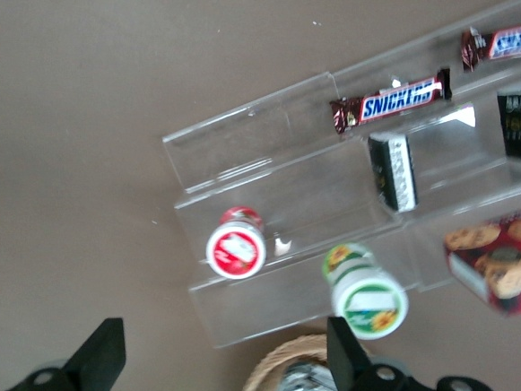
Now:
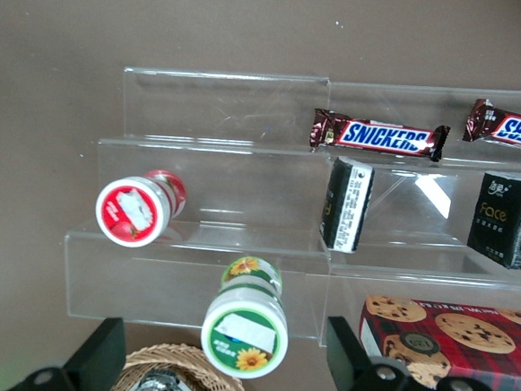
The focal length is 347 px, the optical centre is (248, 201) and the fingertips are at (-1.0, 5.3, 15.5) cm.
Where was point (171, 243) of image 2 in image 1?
[270, 261]
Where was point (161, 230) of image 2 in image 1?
[265, 255]
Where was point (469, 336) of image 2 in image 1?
out of view
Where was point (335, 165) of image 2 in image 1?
[371, 144]
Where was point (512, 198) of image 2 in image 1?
out of view
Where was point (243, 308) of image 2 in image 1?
[361, 286]
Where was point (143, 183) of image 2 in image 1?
[236, 225]
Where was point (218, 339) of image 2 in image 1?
[352, 316]
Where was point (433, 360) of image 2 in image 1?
out of view
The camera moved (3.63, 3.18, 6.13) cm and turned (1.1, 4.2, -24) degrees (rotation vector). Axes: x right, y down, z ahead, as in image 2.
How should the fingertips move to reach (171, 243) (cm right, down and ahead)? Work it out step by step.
Same point in image 1: (270, 261)
Lens distortion: small
Without the rotation = (270, 261) rotated by (-1.1, -4.2, 24) degrees = (218, 266)
Shift in x = 218 − 171 = 47 px
Pixels from centre = 218 − 248 = -30 px
Depth = (focal length × move right − pixels from centre × move ahead) / shift = (347 × 3.63 − (-30) × 6.13) / 47 = (1259.61 − (-183.9)) / 47 = 1443.51 / 47 = 30.7 cm
Right of the camera = (x − centre x) × depth / focal length = (171 − 248) × 30.7 / 347 = -6.8 cm
Down from the camera = (y − centre y) × depth / focal length = (243 − 201) × 30.7 / 347 = 3.7 cm
From the fingertips = (right, down, depth) − fingertips = (-6.8, 3.7, 30.7) − (-1.0, 5.3, 15.5) = (-5.8, -1.6, 15.2) cm
Would the fingertips close on that exact spot? no
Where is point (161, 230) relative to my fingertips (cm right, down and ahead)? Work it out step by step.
Same point in image 1: (265, 255)
Lens distortion: small
Without the rotation = (265, 255) rotated by (-1.1, -4.2, 24) degrees = (215, 259)
Shift in x = 215 − 161 = 54 px
Pixels from centre = 215 − 248 = -33 px
Depth = (focal length × move right − pixels from centre × move ahead) / shift = (347 × 3.63 − (-33) × 6.13) / 54 = (1259.61 − (-202.29)) / 54 = 1461.9 / 54 = 27.1 cm
Right of the camera = (x − centre x) × depth / focal length = (161 − 248) × 27.1 / 347 = -6.8 cm
Down from the camera = (y − centre y) × depth / focal length = (230 − 201) × 27.1 / 347 = 2.3 cm
From the fingertips = (right, down, depth) − fingertips = (-6.8, 2.3, 27.1) − (-1.0, 5.3, 15.5) = (-5.8, -3.0, 11.6) cm
Would the fingertips close on that exact spot? no
